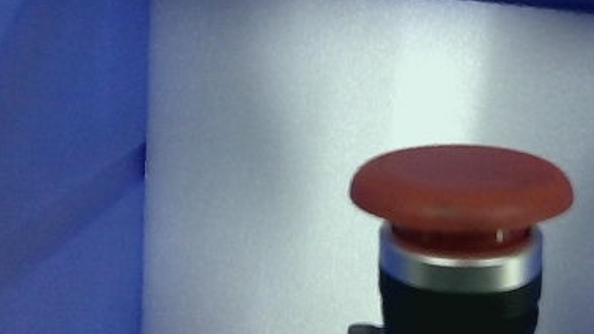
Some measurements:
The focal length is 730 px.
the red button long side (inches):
1.6
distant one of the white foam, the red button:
white foam
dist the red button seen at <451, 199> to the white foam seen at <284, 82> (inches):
4.1
